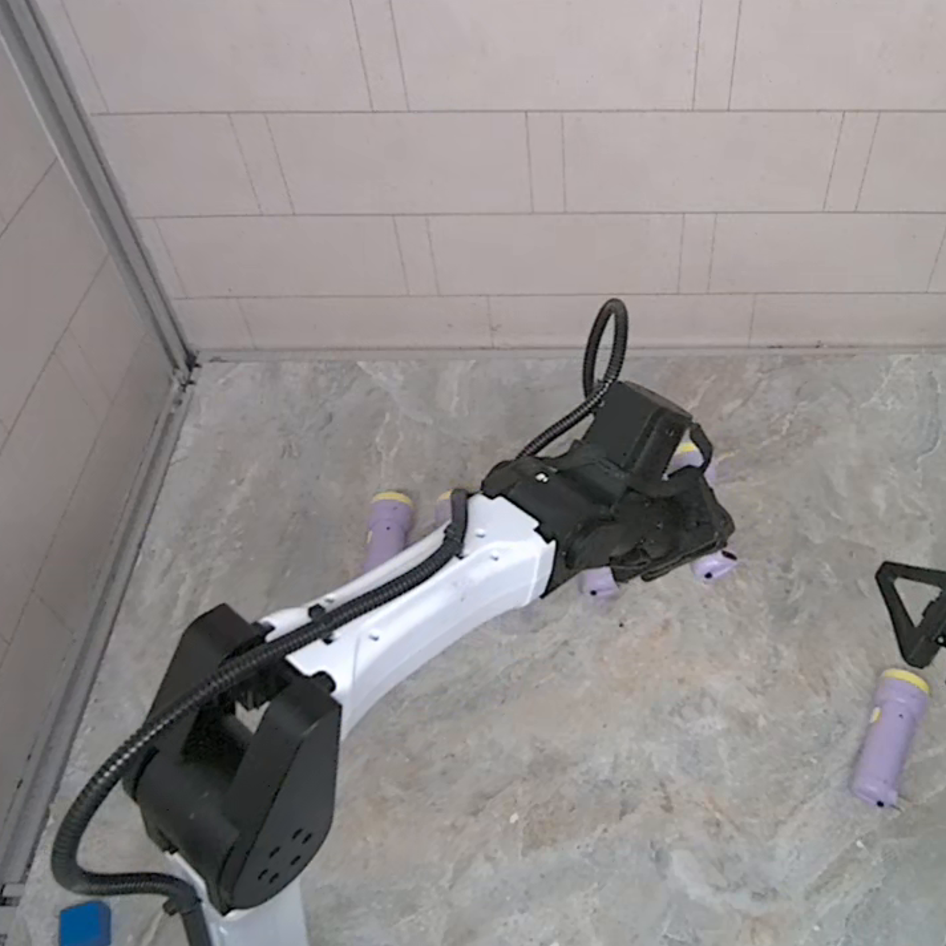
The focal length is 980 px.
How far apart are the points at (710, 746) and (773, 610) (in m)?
0.159
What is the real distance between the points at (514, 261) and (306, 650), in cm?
74.0
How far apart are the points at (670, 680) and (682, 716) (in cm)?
3.8
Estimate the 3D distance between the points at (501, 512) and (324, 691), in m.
0.168
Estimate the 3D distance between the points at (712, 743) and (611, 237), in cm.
56.5
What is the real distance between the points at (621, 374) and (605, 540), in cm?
11.7
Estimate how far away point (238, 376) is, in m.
1.181
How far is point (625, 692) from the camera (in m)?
0.930
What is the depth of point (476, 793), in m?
0.864
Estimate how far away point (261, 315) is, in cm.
121.4
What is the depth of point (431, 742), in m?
0.897
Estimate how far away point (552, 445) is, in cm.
68.7
